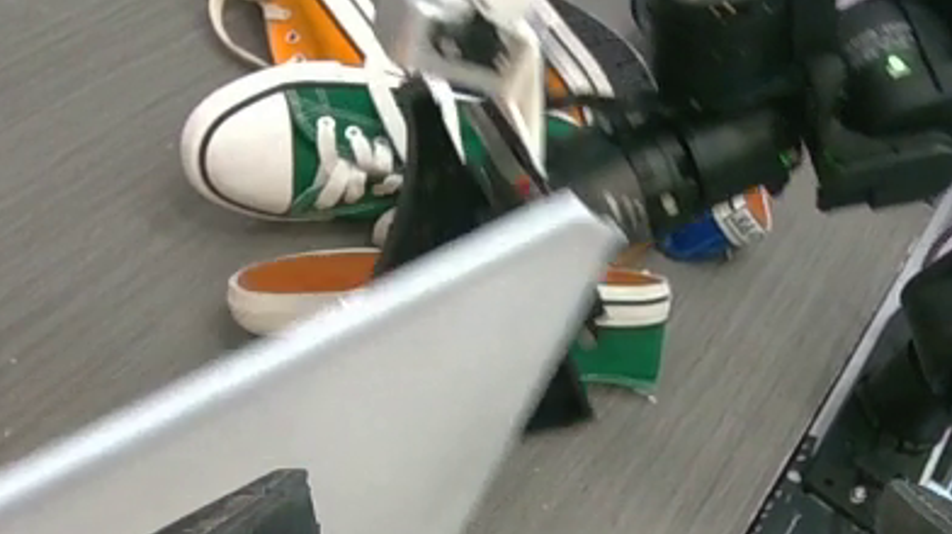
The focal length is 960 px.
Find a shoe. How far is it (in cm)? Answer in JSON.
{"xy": [297, 141], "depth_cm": 54.5}
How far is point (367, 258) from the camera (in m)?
0.565
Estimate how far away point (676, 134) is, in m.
0.378
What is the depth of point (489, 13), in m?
0.316
